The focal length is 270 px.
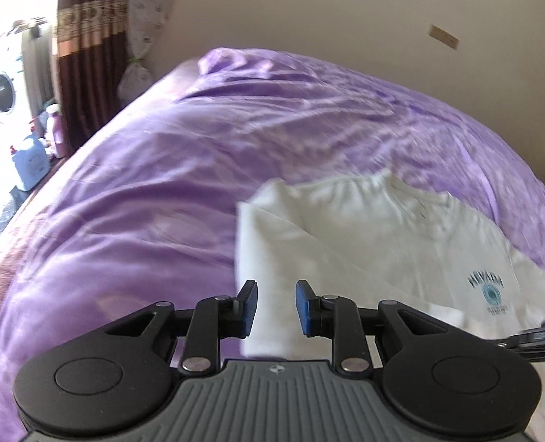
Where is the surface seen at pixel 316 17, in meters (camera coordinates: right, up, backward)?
(0.278, 1.294, -1.340)

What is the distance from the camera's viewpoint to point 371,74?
1.552 meters

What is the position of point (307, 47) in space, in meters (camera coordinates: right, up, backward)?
(0.226, 1.134, -1.481)

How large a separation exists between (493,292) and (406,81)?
1740mm

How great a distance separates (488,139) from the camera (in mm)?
825

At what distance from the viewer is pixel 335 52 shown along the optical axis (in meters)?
1.489

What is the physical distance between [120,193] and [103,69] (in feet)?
4.386

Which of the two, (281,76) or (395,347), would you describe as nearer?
(395,347)

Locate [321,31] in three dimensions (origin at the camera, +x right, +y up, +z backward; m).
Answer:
(0.311, 1.222, -1.399)

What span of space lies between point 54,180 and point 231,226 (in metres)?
0.436

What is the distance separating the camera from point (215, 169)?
13.67 inches

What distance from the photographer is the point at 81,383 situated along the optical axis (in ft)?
0.142

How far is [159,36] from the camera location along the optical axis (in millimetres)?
1402

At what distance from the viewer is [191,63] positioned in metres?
1.013

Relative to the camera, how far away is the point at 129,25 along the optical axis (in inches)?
44.65

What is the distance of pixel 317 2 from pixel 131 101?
135.9cm

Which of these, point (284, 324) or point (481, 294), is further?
point (481, 294)

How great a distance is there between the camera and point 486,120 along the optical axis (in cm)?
158.5

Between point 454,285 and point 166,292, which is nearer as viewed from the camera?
point 166,292

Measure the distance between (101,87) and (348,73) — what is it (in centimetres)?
123.4

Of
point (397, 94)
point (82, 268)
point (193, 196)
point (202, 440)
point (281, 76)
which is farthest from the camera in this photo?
point (397, 94)

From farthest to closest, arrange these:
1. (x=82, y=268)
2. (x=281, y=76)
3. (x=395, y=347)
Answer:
(x=281, y=76) → (x=82, y=268) → (x=395, y=347)

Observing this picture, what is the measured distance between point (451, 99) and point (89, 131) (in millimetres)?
2402
